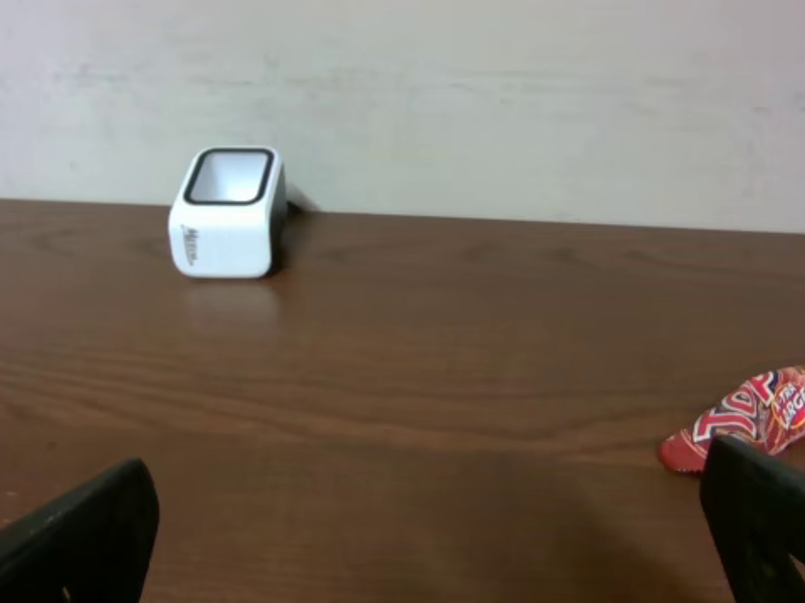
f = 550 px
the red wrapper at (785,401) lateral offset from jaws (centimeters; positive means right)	22
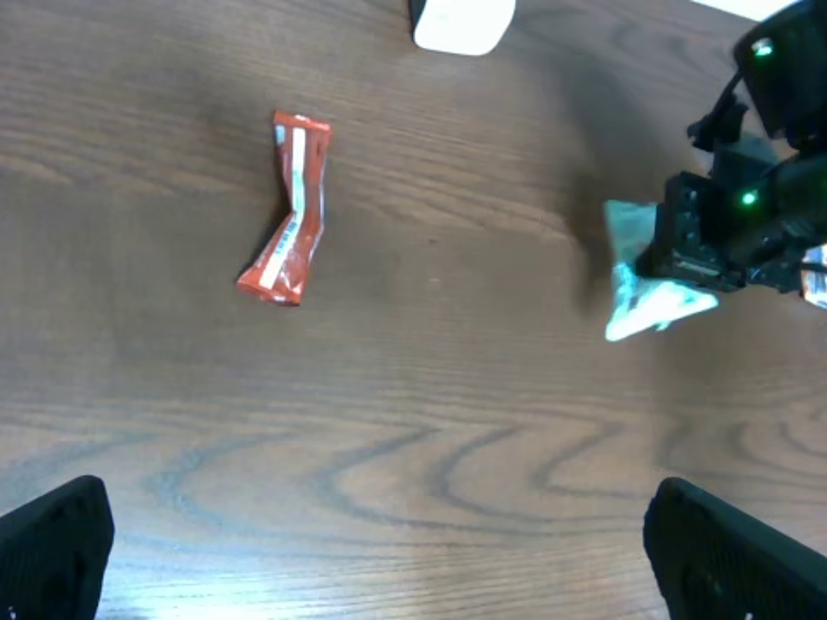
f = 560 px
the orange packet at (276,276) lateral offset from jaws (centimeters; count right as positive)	-8
